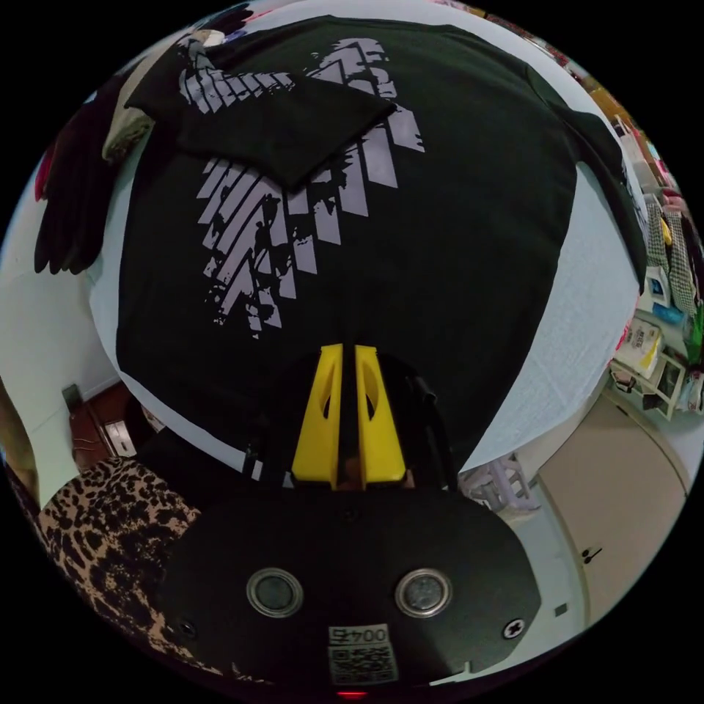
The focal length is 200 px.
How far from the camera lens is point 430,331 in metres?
0.163

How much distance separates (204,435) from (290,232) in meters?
0.321

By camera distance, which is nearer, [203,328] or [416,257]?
[416,257]

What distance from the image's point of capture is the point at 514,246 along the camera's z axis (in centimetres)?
12.7

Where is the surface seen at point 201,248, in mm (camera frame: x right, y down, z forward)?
(-157, -114, 160)

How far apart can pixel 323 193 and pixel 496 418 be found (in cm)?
27.6

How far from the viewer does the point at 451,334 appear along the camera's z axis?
16.1cm

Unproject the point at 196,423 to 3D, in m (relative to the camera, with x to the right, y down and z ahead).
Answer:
(-0.235, 0.100, 0.248)

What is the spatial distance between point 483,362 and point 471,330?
0.034m

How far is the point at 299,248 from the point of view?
15.4 cm

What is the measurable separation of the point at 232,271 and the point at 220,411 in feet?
0.576

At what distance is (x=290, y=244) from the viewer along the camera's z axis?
0.153 m

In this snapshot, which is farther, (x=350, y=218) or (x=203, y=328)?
(x=203, y=328)

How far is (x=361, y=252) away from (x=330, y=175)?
74 millimetres

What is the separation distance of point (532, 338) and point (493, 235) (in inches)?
4.01

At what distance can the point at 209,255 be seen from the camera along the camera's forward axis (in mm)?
163

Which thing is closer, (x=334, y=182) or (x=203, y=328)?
(x=334, y=182)

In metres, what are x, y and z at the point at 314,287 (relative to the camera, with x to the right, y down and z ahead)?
(-0.031, -0.059, 0.164)

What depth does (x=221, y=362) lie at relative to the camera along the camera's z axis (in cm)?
20.4

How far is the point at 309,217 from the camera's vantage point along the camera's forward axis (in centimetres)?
14.3

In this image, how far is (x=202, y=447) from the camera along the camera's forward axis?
285 mm
